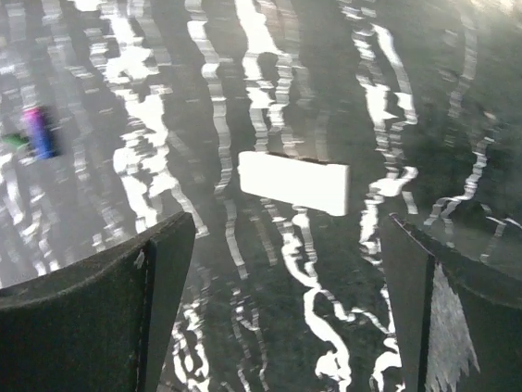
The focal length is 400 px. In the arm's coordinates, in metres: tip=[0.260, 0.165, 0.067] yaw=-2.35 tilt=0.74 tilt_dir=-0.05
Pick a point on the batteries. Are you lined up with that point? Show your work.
Batteries: at (38, 132)
Going straight down, the gripper lands at: (351, 174)
Error right in the image ≈ -0.273 m
Error up in the image ≈ -0.011 m (measured in the arm's xy plane; from this camera angle, the point appears above the landing spot)
Image right, in the arm's axes = (cos(yaw), sin(yaw)) = (cos(-2.35), sin(-2.35)) = (-0.703, -0.711)
Image up, in the arm's axes = (-sin(yaw), cos(yaw)) = (0.711, -0.703)
Move = error right · image right + error up · image up = -0.273 · (-0.703, -0.711) + (-0.011) · (0.711, -0.703) = (0.184, 0.202) m
Target = tip + move = (0.260, 0.165) + (0.184, 0.202) = (0.444, 0.367) m
Length of the move = √(0.184² + 0.202²) = 0.273 m
Lined up (within 0.02 m)? 0.273 ≥ 0.02, so no
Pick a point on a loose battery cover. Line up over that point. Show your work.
Loose battery cover: at (293, 183)
Going straight down, the gripper lands at: (351, 174)
Error right in the image ≈ -0.033 m
Error up in the image ≈ -0.010 m
Image right, in the arm's axes = (cos(yaw), sin(yaw)) = (cos(-2.35), sin(-2.35)) = (-0.703, -0.711)
Image up, in the arm's axes = (-sin(yaw), cos(yaw)) = (0.711, -0.703)
Move = error right · image right + error up · image up = -0.033 · (-0.703, -0.711) + (-0.010) · (0.711, -0.703) = (0.016, 0.030) m
Target = tip + move = (0.260, 0.165) + (0.016, 0.030) = (0.276, 0.195) m
Length of the move = √(0.016² + 0.030²) = 0.034 m
Lined up before the move (within 0.02 m)? 0.034 ≥ 0.02, so no
